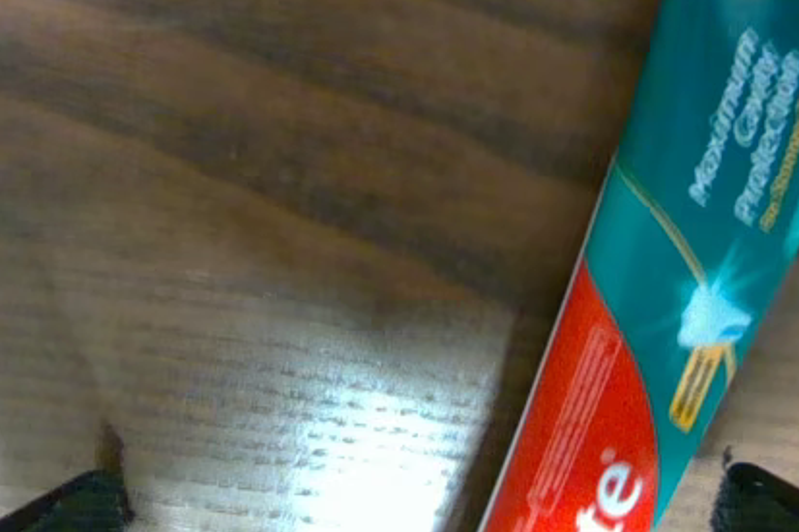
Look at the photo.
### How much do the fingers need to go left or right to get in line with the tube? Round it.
Approximately 5 centimetres to the right.

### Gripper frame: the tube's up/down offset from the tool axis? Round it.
Moving 7 centimetres up aligns it.

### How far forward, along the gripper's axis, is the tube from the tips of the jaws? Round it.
Still 1 centimetre.

